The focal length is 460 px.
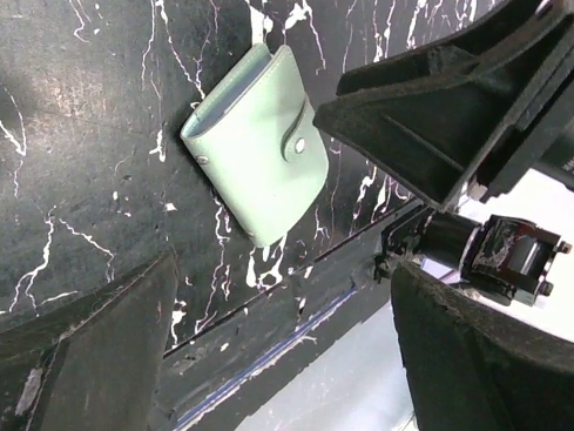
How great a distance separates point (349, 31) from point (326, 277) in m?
0.210

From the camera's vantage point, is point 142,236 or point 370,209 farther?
point 370,209

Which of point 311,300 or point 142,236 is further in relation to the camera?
point 311,300

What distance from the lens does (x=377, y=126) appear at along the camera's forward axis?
227 millimetres

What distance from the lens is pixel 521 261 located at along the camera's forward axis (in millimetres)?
456

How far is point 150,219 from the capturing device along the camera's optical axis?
0.772ft

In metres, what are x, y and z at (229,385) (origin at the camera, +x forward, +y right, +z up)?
(0.350, -0.043, -0.129)

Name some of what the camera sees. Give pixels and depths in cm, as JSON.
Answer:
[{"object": "wallet", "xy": [261, 149], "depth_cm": 25.5}]

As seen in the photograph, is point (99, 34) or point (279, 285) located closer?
point (99, 34)

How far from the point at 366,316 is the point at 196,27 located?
1.288 feet

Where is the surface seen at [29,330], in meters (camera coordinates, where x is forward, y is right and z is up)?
(0.084, -0.047, -0.021)

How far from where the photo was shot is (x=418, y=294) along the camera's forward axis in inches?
4.44

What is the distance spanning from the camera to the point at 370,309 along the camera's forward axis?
0.524 metres

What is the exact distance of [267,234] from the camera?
0.292 metres

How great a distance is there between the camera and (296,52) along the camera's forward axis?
0.905ft

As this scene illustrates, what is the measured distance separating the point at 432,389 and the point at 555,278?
0.413 metres

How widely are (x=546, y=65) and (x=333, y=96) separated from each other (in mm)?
164

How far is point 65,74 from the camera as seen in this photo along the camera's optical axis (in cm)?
17.7
